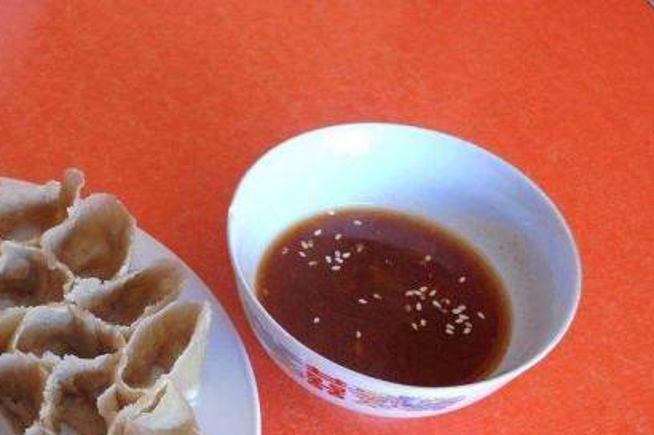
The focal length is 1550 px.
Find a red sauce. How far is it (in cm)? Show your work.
Location: (386, 297)
Edge pixels: (265, 258), (508, 335)
Apparent size = √((508 − 265)² + (335 − 258)²) = 255 px
Physical size ≈ 9.2 cm
Distance from the camera = focal length × physical size ÷ apparent size = 1550 × 9.2 ÷ 255 = 55.9 cm
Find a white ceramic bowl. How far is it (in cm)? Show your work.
Location: (423, 193)
Edge pixels: (235, 196), (579, 292)
Apparent size = √((579 − 235)² + (292 − 196)²) = 357 px
Physical size ≈ 13.1 cm
Distance from the camera = focal length × physical size ÷ apparent size = 1550 × 13.1 ÷ 357 = 56.9 cm
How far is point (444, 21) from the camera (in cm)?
71.0
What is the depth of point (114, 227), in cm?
57.4
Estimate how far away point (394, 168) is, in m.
0.583
